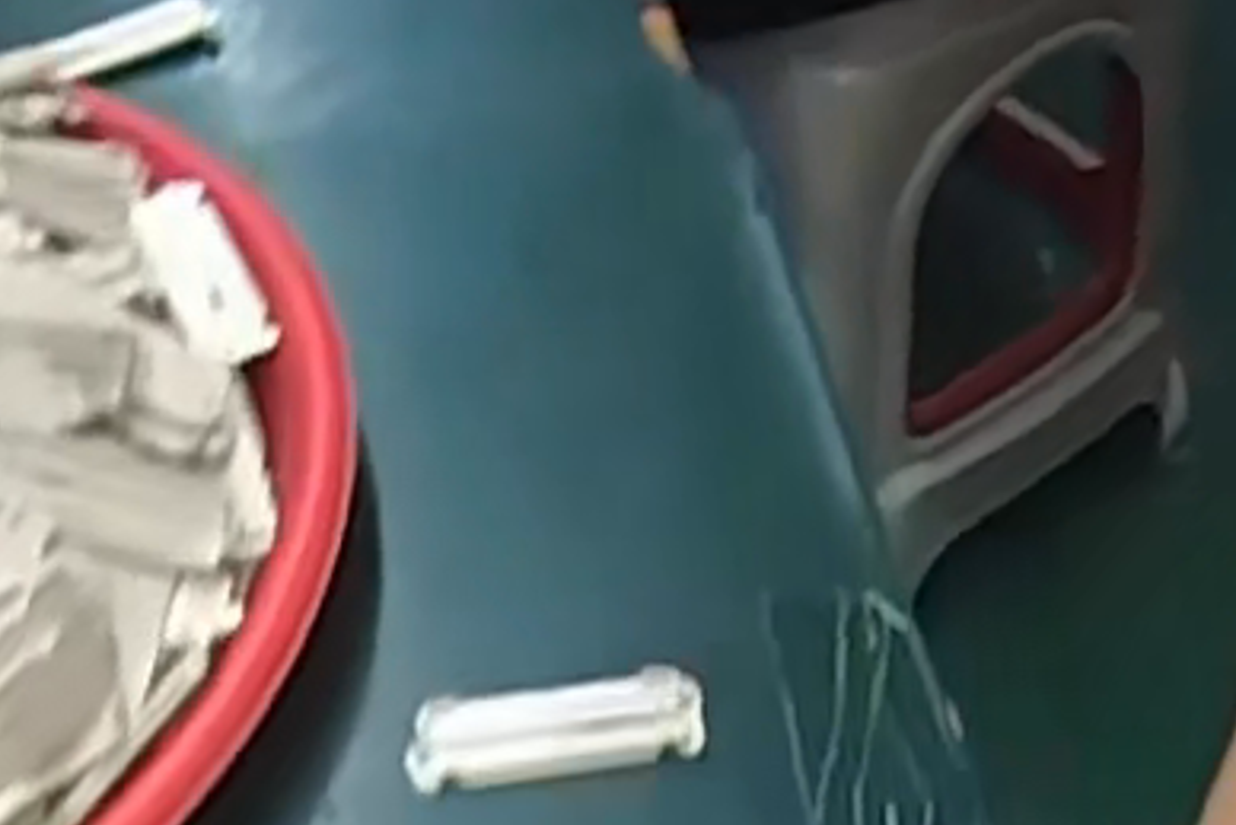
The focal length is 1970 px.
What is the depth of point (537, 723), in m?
0.407
